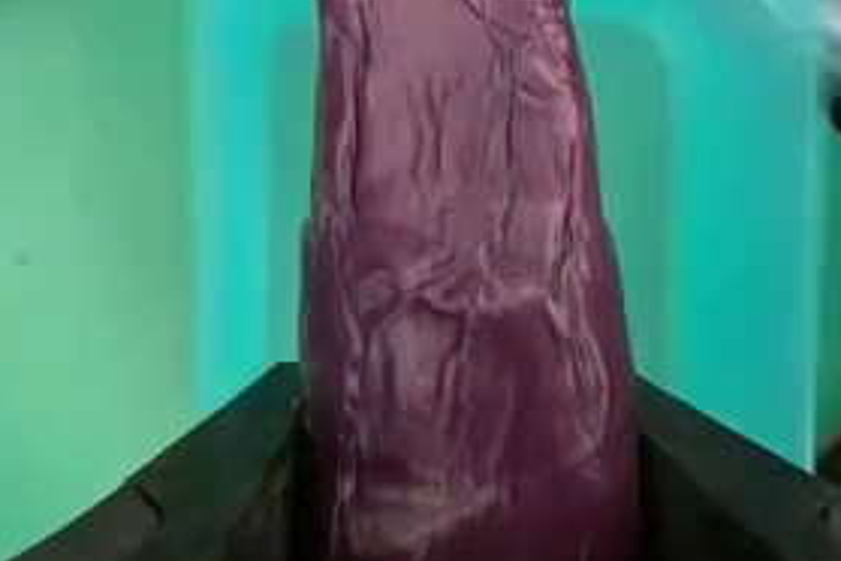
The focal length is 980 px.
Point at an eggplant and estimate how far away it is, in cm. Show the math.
Position in the image: (468, 514)
Opposite edges: (308, 229), (607, 229)
Apparent size = 607 − 308 = 299 px
Real size ≈ 2.6 cm
Distance = focal length × real size ÷ apparent size = 980 × 2.6 ÷ 299 = 8.5 cm
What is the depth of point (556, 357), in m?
0.081
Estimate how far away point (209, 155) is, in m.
0.258
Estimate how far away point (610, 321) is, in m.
0.084
